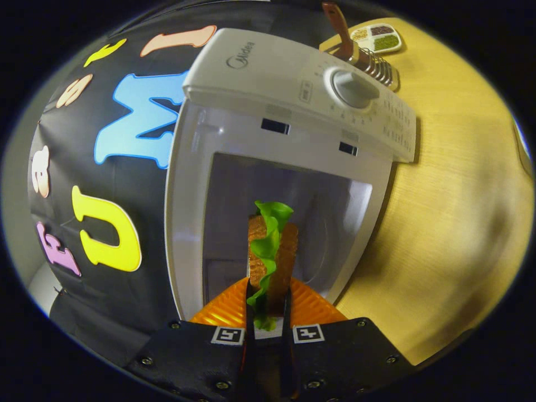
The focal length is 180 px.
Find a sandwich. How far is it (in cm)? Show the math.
Location: (281, 243)
Endpoints: (248, 265), (293, 266)
Size in the image = √((293 - 248)² + (266 - 265)²) = 45 px
Physical size ≈ 3.2 cm
Depth = focal length × physical size / size in the image = 180 × 3.2 / 45 = 12.8 cm
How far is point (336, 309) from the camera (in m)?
0.084
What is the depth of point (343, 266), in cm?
21.0
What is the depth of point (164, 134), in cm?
37.8
